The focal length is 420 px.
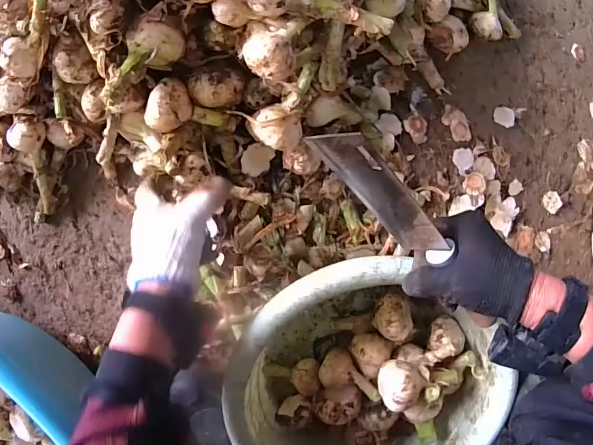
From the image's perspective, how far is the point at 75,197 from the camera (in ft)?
1.614

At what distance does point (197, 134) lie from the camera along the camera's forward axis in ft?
1.448

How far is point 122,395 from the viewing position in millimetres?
277

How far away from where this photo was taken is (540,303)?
26.7cm

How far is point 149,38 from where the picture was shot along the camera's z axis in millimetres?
344

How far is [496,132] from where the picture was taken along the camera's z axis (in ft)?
1.579

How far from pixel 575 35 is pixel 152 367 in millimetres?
673

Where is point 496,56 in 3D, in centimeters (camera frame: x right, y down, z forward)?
(26.2, -22.3, 47.3)

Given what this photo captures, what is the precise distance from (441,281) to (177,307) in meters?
0.220

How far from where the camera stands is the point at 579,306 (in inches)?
10.06

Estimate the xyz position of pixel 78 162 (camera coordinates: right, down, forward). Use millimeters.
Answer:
(-280, -83, 483)

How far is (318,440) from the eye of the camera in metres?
0.503

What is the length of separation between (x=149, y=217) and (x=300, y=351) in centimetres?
25.6

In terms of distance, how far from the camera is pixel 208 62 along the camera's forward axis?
418mm

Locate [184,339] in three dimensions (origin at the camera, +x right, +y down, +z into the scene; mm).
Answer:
(-103, 107, 363)

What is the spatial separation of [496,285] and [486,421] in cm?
26.4

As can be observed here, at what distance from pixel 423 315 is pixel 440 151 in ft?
0.670
